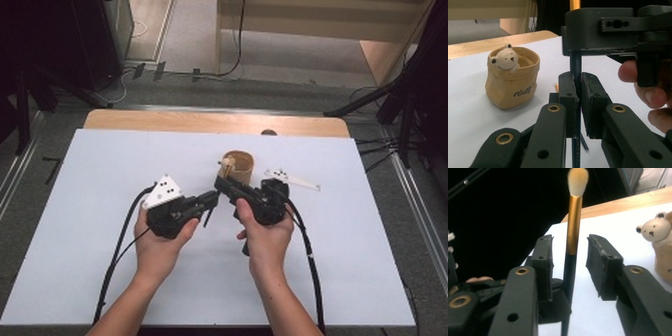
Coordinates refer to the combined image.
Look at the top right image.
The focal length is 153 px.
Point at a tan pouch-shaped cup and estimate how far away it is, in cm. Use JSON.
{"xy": [512, 84], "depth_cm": 21.9}
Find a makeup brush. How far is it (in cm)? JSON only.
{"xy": [576, 66], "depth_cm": 9.4}
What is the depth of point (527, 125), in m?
0.233
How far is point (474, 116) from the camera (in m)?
0.224
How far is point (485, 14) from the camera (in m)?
1.428
